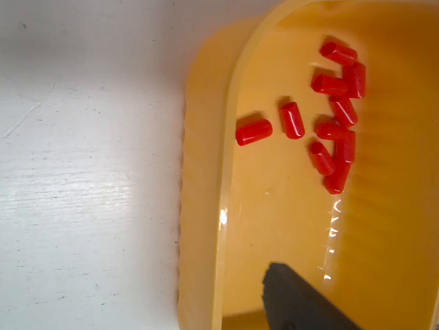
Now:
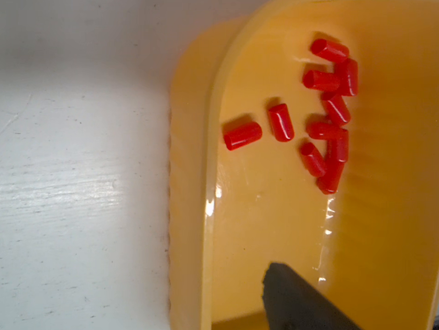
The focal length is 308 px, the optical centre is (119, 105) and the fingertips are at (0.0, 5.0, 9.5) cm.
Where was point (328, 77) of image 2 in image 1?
[336, 81]
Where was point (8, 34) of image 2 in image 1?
[34, 24]
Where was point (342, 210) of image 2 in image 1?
[348, 211]
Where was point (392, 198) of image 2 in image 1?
[397, 199]
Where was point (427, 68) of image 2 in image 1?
[434, 72]
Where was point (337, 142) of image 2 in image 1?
[344, 142]
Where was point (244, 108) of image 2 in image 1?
[255, 105]
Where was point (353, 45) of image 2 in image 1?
[361, 49]
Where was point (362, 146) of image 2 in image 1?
[368, 148]
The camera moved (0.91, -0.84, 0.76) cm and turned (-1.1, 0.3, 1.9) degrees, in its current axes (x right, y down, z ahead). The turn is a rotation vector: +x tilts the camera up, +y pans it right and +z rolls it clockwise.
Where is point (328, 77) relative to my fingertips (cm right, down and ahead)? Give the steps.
Match in image 1: (336, 81)
Lens distortion: small
With the camera's turn undone = (336, 81) rotated by (1.1, -0.3, -1.9) degrees = (333, 68)
Disparity in y = 68 - 77 = -9 px, too small to triangulate
Depth by eye: about 20.6 cm
Right of the camera = (x - centre x) * depth / focal length = (328 - 119) * 20.6 / 308 = 14.0 cm
Down from the camera = (y - centre y) * depth / focal length = (77 - 105) * 20.6 / 308 = -1.9 cm
From the fingertips = (right, down, depth) - fingertips = (14.0, -1.9, 20.6) - (0.0, 5.0, 9.5) = (14.0, -6.9, 11.1) cm
Is that point where the fingertips would close? no
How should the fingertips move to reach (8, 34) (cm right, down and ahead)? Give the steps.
Match in image 1: (34, 24)
Lens distortion: small
With the camera's turn undone = (34, 24) rotated by (1.1, -0.3, -1.9) degrees = (29, 20)
Disparity in x = 29 - 8 = 21 px
Pixels from centre = 29 - 119 = -90 px
Depth = (focal length * move right - pixels from centre * move ahead) / disparity = (308 * 0.91 - (-90) * 0.76) / 21 = (280.28 - (-68.4)) / 21 = 348.68 / 21 = 16.6 cm
Right of the camera: about -6.0 cm
Down from the camera: about -3.6 cm
From the fingertips = (right, down, depth) - fingertips = (-6.0, -3.6, 16.6) - (0.0, 5.0, 9.5) = (-6.0, -8.6, 7.1) cm
Is that point where the fingertips would close? no
